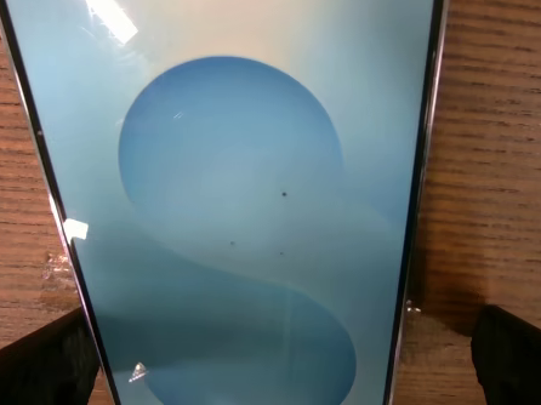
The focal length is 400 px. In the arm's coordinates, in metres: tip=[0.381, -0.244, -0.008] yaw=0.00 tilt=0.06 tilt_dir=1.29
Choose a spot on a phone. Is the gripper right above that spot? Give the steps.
Phone: at (226, 85)
Where the gripper would land: (286, 326)
Offset right in the image ≈ -0.012 m
Offset up in the image ≈ 0.057 m
Image right, in the arm's axes = (cos(yaw), sin(yaw)) = (cos(0.00), sin(0.00)) = (1.000, 0.000)
Image up, in the arm's axes = (-sin(yaw), cos(yaw)) = (0.000, 1.000)
Move = offset right · image right + offset up · image up = -0.012 · (1.000, 0.000) + 0.057 · (0.000, 1.000) = (-0.012, 0.057) m
New position = tip + move = (0.381, -0.244) + (-0.012, 0.057) = (0.369, -0.187) m
Length of the move = √((-0.012)² + 0.057²) = 0.058 m
Lined up (within 0.02 m)? 0.058 ≥ 0.02, so no
